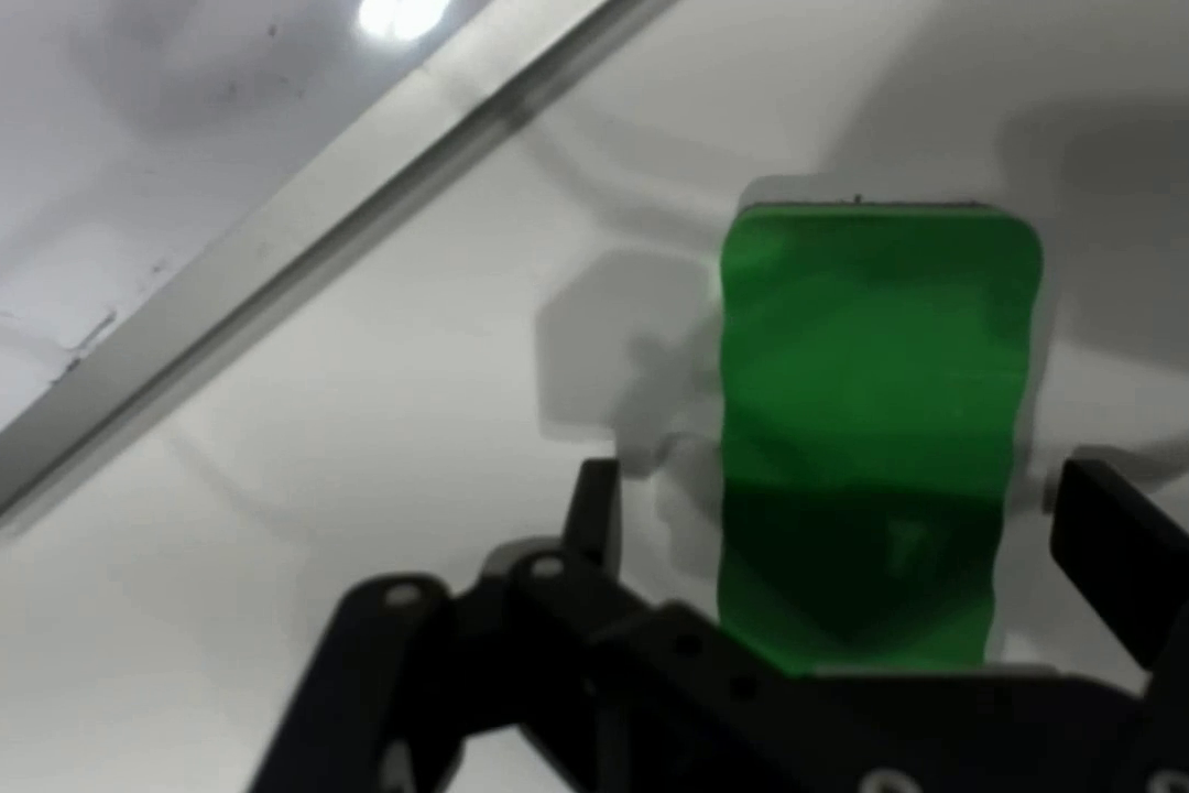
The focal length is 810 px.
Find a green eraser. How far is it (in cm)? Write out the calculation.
Pixel: (880, 293)
Edges: (723, 437), (1014, 440)
Span in the image = sqrt((1014 - 723)**2 + (440 - 437)**2) = 291 px
Real span ~ 5.3 cm
Distance from the camera = focal length * real span / span in the image = 810 * 5.3 / 291 = 14.8 cm
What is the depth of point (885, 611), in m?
0.158
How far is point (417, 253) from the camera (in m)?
0.170
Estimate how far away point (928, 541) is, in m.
0.153
